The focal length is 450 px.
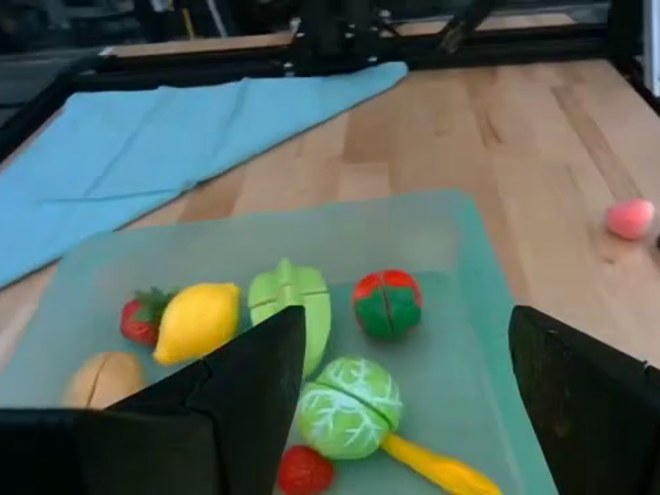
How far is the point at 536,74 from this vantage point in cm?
52.5

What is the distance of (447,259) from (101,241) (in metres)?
0.229

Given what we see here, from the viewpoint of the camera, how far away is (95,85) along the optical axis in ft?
2.078

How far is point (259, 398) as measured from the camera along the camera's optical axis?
7.6 centimetres

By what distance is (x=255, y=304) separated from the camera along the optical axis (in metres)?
0.277

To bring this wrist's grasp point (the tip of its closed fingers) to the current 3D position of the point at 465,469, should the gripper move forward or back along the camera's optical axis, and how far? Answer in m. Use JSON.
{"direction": "forward", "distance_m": 0.103}

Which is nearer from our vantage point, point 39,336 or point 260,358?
point 260,358

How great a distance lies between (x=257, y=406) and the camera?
2.97 inches

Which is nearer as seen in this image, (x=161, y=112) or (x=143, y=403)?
(x=143, y=403)

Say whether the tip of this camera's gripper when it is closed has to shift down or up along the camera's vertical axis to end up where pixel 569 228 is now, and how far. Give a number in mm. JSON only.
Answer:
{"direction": "up", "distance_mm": 35}

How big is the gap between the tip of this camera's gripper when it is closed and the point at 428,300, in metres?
0.201

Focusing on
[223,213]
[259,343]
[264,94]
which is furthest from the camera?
[264,94]

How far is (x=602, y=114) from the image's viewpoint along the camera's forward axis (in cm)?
44.4

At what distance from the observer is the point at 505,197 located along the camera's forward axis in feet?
1.214

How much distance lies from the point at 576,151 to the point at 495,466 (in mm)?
314

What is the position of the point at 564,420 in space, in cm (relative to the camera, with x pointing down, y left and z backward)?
(3.2, -4.3, -7.8)

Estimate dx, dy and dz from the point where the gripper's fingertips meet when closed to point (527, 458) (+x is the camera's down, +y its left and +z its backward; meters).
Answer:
(0.088, -0.081, -0.109)

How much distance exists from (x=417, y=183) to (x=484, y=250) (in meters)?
0.145

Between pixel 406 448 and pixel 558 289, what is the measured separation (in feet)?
0.511

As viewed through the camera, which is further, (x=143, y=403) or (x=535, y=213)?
(x=535, y=213)

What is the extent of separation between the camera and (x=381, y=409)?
0.212 m

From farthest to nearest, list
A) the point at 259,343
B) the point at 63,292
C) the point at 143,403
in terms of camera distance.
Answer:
the point at 63,292, the point at 259,343, the point at 143,403

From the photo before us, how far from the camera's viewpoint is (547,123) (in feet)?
1.463

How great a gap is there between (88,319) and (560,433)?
0.280 m

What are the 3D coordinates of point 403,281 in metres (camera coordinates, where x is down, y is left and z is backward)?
(0.020, -0.045, -0.266)

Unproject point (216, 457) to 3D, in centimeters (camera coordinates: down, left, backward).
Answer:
(2.9, 1.5, -6.1)

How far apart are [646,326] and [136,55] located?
0.728m
